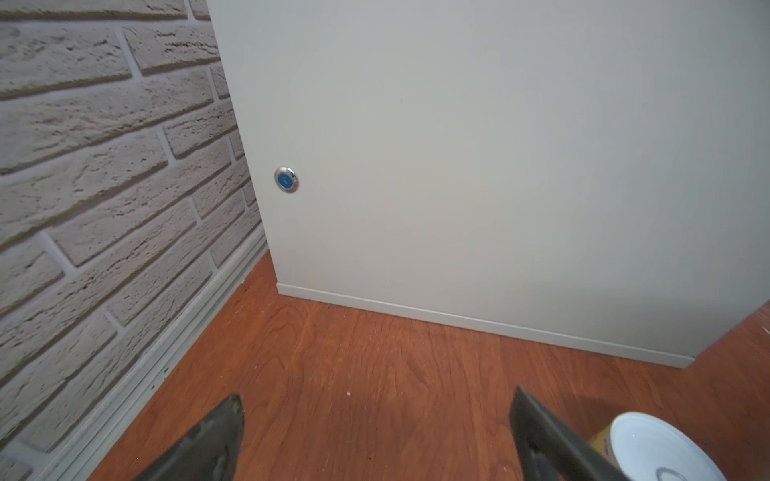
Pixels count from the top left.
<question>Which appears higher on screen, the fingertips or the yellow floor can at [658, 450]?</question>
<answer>the fingertips</answer>
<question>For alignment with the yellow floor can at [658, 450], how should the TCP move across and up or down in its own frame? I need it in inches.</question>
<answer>8.8 in right, then 5.5 in down</answer>
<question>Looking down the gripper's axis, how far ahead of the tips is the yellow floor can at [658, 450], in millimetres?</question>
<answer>61 mm</answer>
